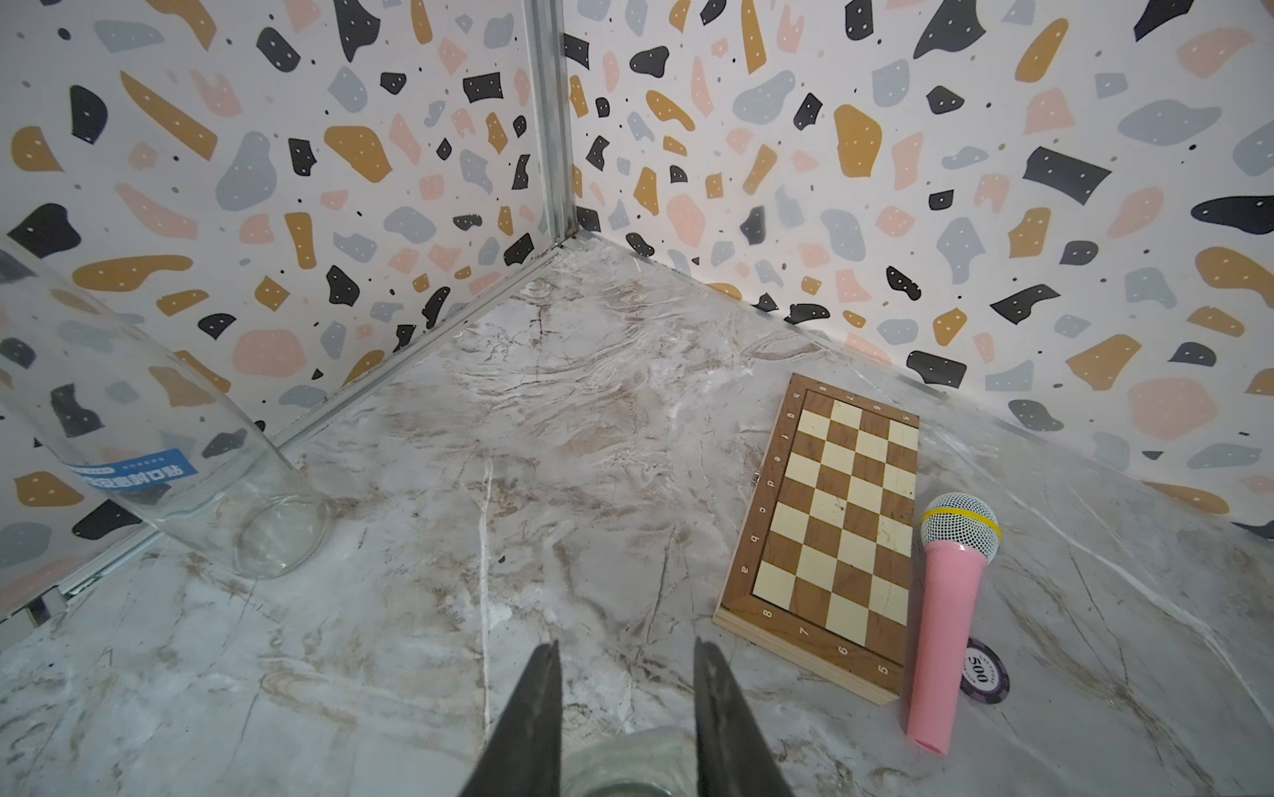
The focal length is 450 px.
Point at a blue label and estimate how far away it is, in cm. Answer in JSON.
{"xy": [143, 471], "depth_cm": 23.9}
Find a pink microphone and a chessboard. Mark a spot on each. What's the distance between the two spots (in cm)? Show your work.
Pink microphone: at (957, 524), depth ≈ 33.5 cm
Chessboard: at (820, 571), depth ≈ 32.6 cm
Offset across the image ≈ 11.2 cm
Depth offset = 33.5 - 32.6 = 0.9 cm
Total distance = √(offset across the image² + depth offset²) = √(11.2² + 0.9²) = 11.2 cm
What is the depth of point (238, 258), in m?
0.393
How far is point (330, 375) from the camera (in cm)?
50.6
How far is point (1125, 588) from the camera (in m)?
0.358
